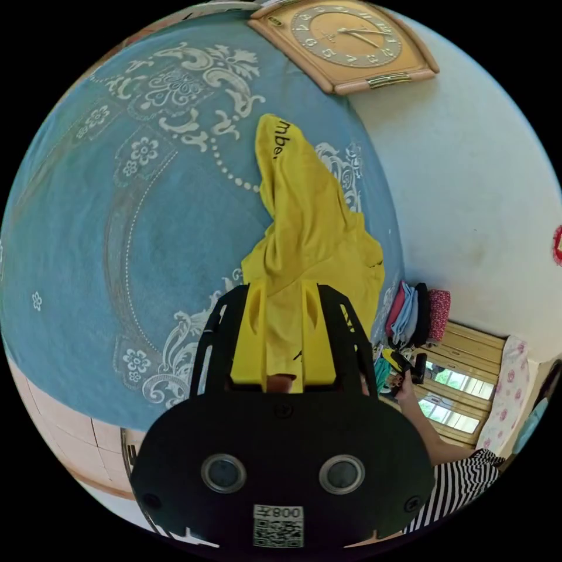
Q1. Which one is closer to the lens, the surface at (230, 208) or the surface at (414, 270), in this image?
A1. Between the surface at (414, 270) and the surface at (230, 208), the nearer to the camera turns out to be the surface at (230, 208).

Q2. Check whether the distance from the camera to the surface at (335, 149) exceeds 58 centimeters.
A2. No.

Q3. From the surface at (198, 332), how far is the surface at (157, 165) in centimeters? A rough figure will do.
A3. Taking depth into account, the surface at (198, 332) and the surface at (157, 165) are 24 centimeters apart.

